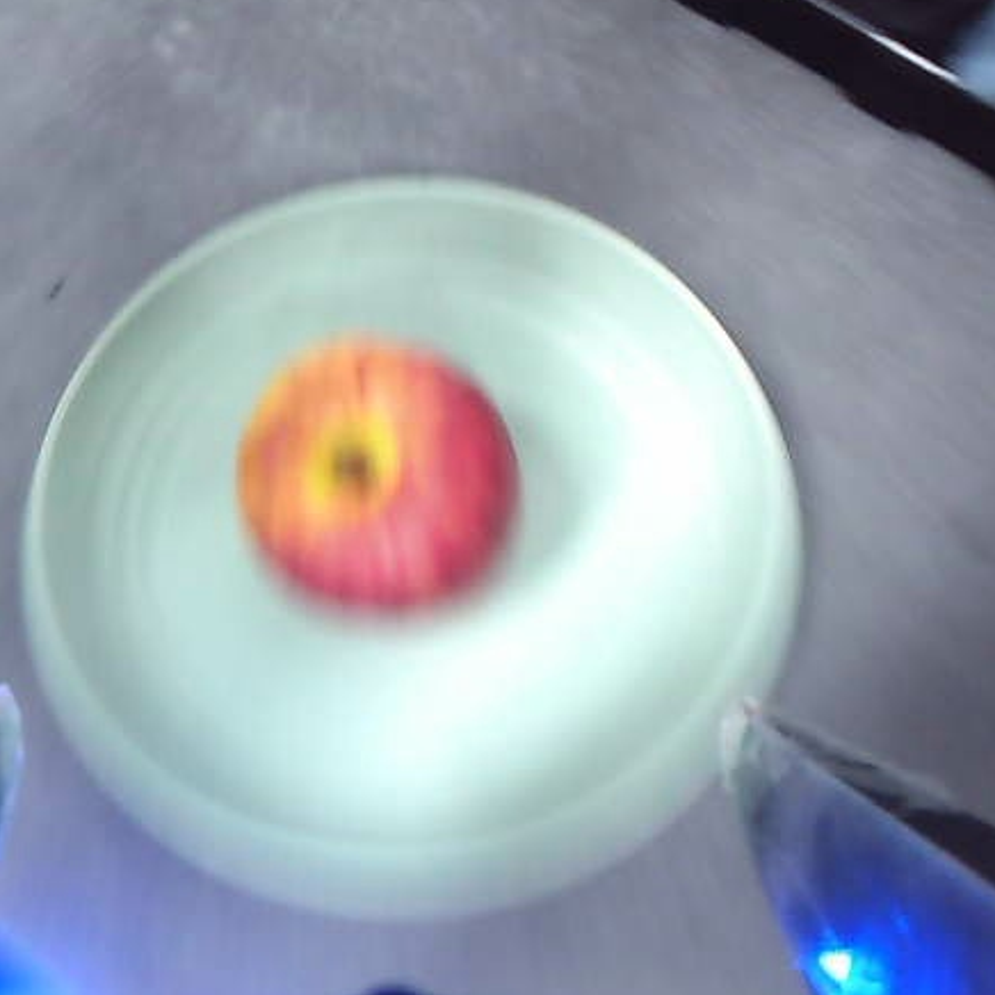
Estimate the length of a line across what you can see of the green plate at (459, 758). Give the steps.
Physical size ~ 20.5 cm
Opposite edges: (206, 866), (613, 233)
Size in pixels = sqrt((613 - 206)**2 + (866 - 233)**2) = 753 px
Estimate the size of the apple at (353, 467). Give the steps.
Physical size ~ 6.6 cm
Opposite edges: (242, 437), (513, 512)
Size in pixels = sqrt((513 - 242)**2 + (512 - 437)**2) = 281 px
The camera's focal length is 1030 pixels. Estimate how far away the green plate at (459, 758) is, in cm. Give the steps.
Distance from the camera = focal length * physical size / size in pixels = 1030 * 20.5 / 753 = 28.0 cm
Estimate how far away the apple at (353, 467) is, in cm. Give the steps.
Distance from the camera = focal length * physical size / size in pixels = 1030 * 6.6 / 281 = 24.2 cm
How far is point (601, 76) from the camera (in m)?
0.335
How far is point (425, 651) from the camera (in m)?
0.282
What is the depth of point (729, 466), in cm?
27.6
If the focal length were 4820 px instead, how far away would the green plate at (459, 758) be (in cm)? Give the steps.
Distance from the camera = focal length * physical size / size in pixels = 4820 * 20.5 / 753 = 131.2 cm
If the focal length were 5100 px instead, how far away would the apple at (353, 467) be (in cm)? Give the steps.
Distance from the camera = focal length * physical size / size in pixels = 5100 * 6.6 / 281 = 119.8 cm
